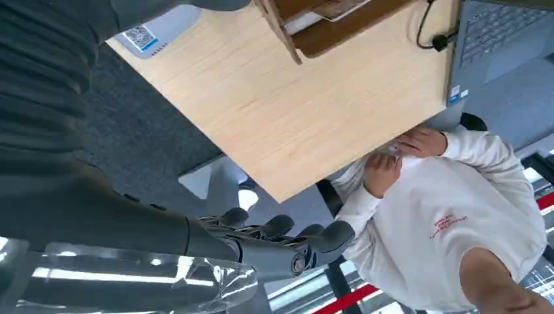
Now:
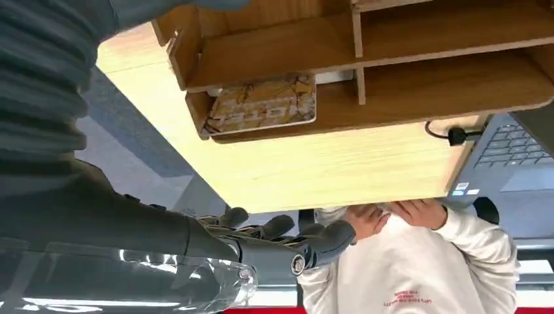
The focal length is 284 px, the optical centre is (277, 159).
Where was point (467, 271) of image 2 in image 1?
[483, 178]
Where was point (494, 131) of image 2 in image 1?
[465, 26]
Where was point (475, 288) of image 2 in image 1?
[495, 189]
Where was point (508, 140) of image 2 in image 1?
[477, 30]
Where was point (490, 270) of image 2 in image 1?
[499, 170]
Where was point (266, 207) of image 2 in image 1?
[302, 184]
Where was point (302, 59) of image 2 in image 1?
out of view
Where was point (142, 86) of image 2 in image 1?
[190, 88]
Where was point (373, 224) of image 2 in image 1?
[392, 170]
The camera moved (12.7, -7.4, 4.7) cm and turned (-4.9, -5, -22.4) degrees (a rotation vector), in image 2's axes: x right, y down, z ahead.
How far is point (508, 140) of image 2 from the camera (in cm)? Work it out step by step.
In image 1: (477, 30)
Lens distortion: small
With the camera's turn undone = (477, 30) rotated by (4.9, 5, 22.4) degrees = (568, 91)
Shift in x = 568 - 508 = 60 px
Pixels from centre = 568 - 277 = 291 px
Depth = (focal length * move right - pixels from centre * move ahead) / shift = (284 * 12.7 - 291 * 4.7) / 60 = (3606.8 - 1367.7) / 60 = 2239.1 / 60 = 37.3 cm
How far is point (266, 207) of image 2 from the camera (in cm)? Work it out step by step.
In image 1: (302, 184)
Lens distortion: small
With the camera's turn undone = (302, 184) rotated by (4.9, 5, 22.4) degrees = (320, 173)
Shift in x = 320 - 266 = 54 px
Pixels from centre = 320 - 277 = 43 px
Depth = (focal length * move right - pixels from centre * move ahead) / shift = (284 * 12.7 - 43 * 4.7) / 54 = (3606.8 - 202.1) / 54 = 3404.7 / 54 = 63.0 cm
